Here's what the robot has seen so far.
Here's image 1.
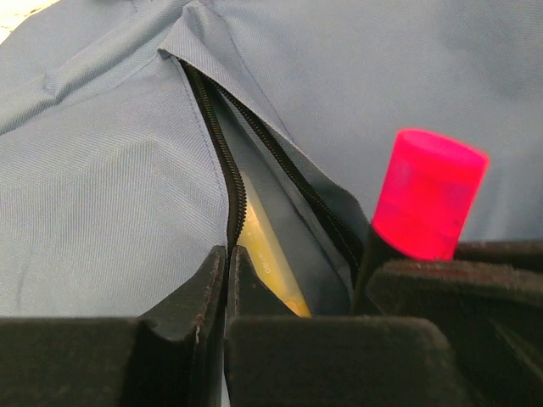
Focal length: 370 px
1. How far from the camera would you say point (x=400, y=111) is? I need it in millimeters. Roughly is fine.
230 millimeters
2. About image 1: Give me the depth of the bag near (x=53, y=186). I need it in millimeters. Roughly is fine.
175 millimeters
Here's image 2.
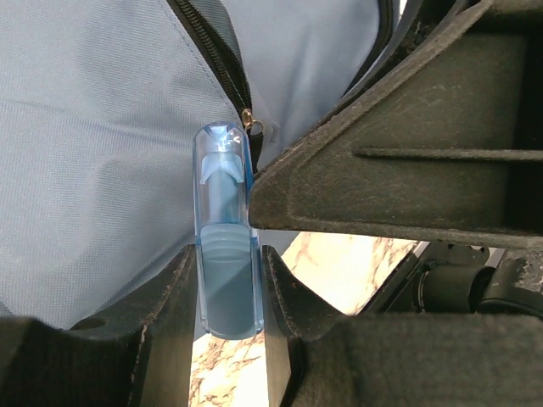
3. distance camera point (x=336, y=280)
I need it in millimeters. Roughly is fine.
347 millimeters
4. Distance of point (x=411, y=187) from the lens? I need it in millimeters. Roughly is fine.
110 millimeters
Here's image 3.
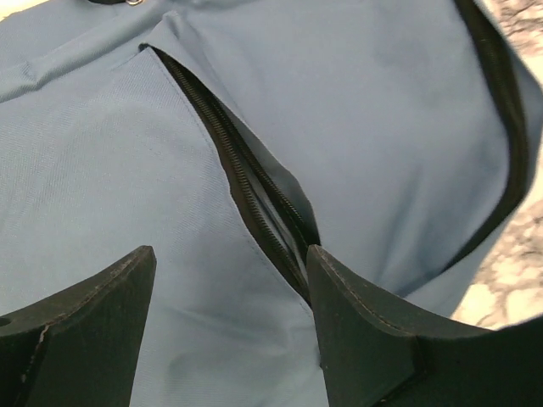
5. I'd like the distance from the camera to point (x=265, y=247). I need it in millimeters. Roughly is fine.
180 millimeters
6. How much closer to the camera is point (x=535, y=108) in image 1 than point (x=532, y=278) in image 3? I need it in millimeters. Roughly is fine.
99 millimeters
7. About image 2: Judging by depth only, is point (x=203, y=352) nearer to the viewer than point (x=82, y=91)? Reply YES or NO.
NO
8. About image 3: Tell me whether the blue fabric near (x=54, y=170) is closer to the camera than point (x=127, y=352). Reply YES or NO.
NO
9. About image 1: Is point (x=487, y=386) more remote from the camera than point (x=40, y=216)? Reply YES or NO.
NO
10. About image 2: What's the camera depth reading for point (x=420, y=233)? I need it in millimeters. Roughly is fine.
105 millimeters
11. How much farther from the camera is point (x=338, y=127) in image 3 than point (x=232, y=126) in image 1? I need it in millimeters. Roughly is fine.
63 millimeters
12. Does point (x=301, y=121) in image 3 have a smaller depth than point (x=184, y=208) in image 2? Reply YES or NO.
NO
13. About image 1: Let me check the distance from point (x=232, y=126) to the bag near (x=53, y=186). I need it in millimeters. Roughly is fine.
97 millimeters
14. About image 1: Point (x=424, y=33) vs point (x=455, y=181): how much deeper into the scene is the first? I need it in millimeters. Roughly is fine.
131 millimeters
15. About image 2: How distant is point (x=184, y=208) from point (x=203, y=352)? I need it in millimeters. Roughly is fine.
137 millimeters
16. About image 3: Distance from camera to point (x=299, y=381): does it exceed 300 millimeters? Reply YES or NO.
NO
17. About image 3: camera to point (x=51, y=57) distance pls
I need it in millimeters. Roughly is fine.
225 millimeters
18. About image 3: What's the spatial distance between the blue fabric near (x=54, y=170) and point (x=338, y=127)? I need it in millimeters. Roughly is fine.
186 millimeters
